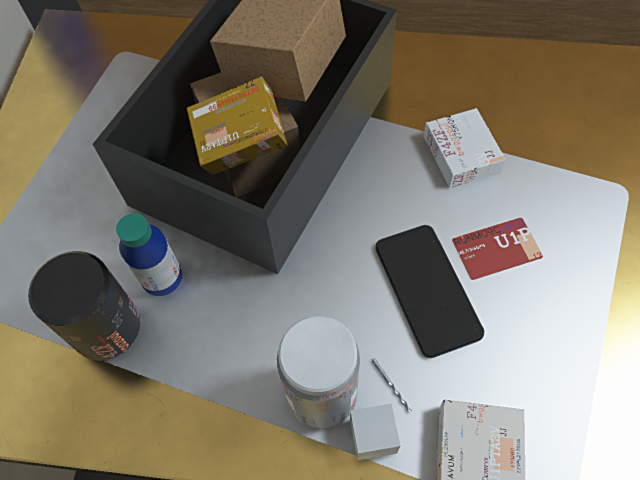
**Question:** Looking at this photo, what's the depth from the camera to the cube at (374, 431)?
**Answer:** 58.6 centimetres.

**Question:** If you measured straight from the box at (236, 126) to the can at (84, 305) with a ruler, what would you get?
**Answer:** 22.4 centimetres.

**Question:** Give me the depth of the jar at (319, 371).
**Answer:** 51.9 centimetres.

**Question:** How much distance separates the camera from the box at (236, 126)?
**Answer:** 64.4 centimetres.

